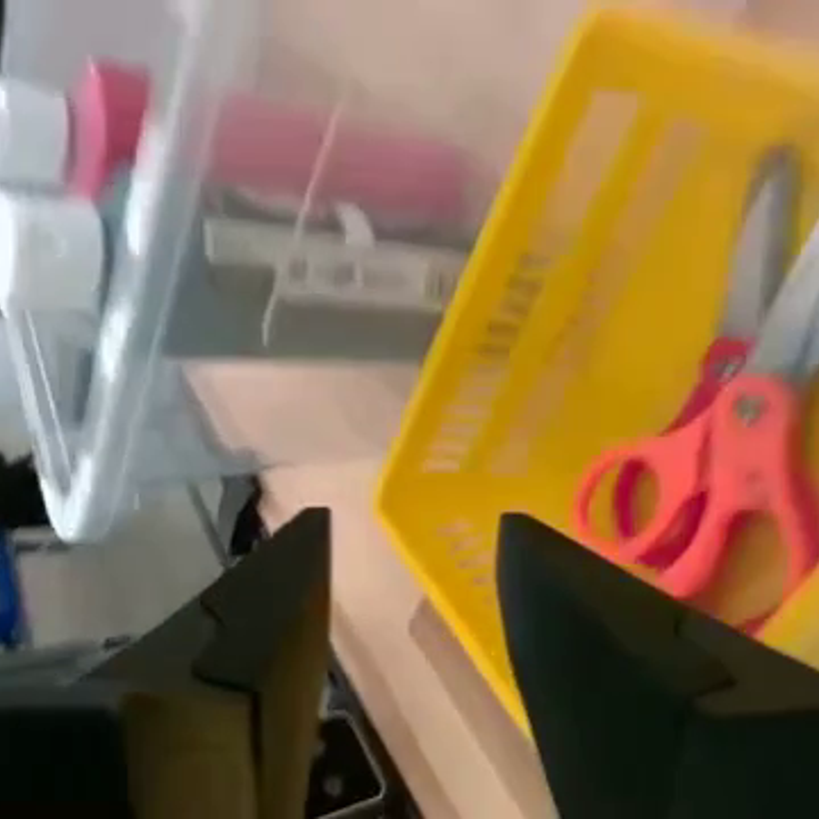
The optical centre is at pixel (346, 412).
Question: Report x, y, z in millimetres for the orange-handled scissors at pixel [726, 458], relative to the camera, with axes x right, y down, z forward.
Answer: [96, 12, 185]

